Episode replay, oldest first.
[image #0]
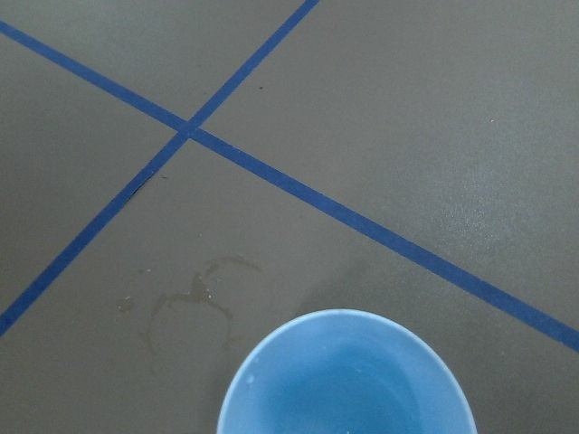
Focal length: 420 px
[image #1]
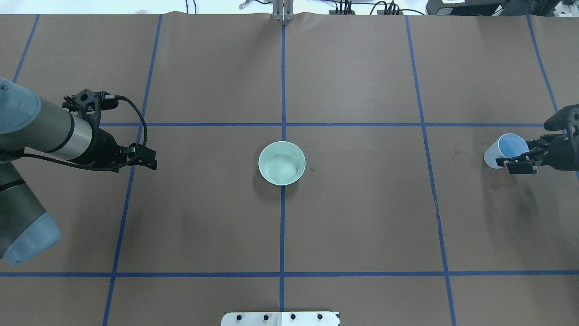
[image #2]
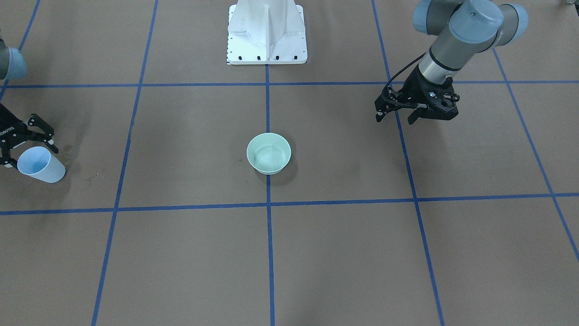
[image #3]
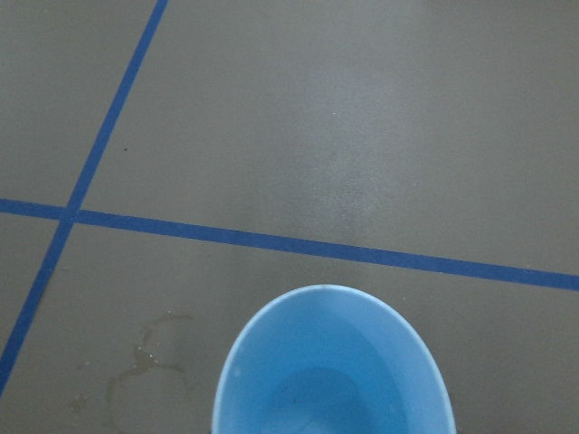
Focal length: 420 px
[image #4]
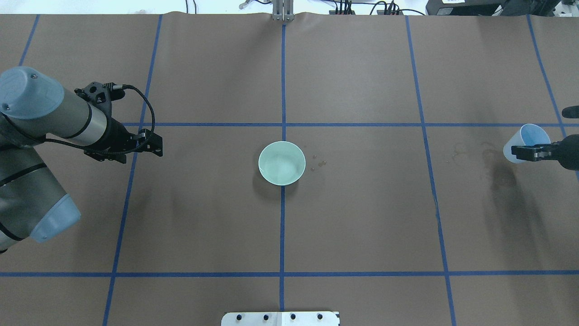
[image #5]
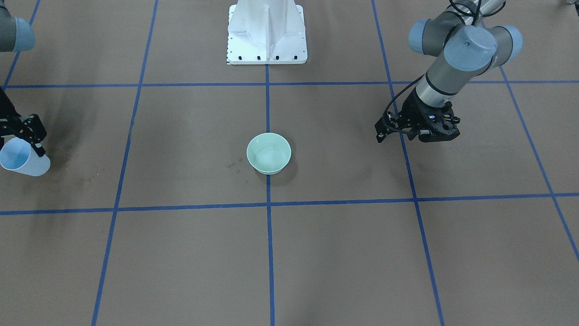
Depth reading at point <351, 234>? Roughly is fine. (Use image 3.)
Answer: 28 centimetres
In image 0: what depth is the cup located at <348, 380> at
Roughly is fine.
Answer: 20 centimetres
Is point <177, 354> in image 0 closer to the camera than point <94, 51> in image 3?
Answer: yep
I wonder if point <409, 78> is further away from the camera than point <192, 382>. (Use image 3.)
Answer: yep
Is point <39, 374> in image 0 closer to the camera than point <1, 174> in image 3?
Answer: yep
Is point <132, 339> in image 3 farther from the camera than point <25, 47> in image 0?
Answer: nope
